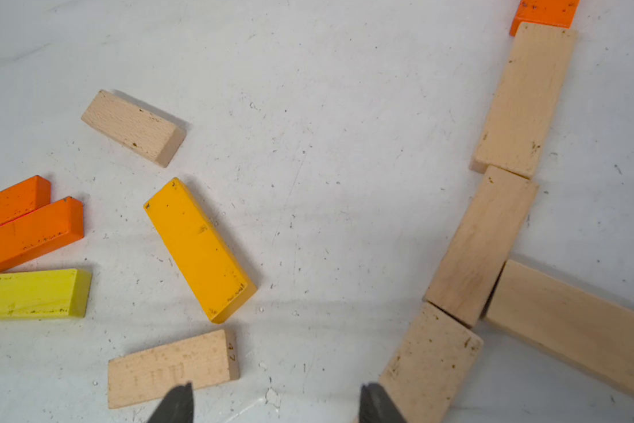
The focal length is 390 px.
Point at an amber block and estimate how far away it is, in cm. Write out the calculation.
Position in the image: (198, 249)
Endpoints: (157, 193), (236, 309)
Size in pixels = √((236 - 157)² + (309 - 193)²) = 140 px
True size ≈ 9.1 cm
Depth = focal length × true size / size in pixels = 390 × 9.1 / 140 = 25.4 cm
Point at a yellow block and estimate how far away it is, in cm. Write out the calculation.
Position in the image: (29, 295)
Endpoints: (29, 272), (30, 319)
Size in pixels = √((30 - 29)² + (319 - 272)²) = 47 px
True size ≈ 3.0 cm
Depth = focal length × true size / size in pixels = 390 × 3.0 / 47 = 24.9 cm
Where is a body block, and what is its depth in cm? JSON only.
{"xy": [621, 347], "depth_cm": 16.0}
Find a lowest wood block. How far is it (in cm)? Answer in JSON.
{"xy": [411, 379], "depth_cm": 17.7}
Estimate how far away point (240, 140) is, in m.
0.273
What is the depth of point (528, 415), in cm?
17.1
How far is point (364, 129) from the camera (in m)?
0.248
